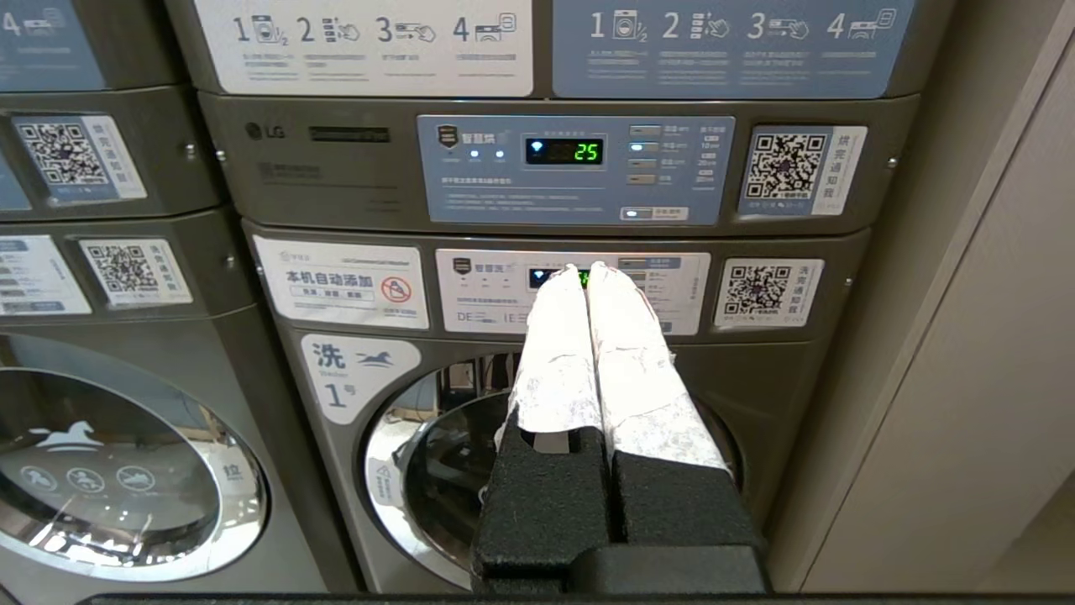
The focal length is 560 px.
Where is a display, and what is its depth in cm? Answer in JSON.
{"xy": [563, 150], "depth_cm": 50.2}
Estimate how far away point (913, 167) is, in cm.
55.7
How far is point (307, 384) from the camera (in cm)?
70.3
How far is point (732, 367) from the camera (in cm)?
65.5
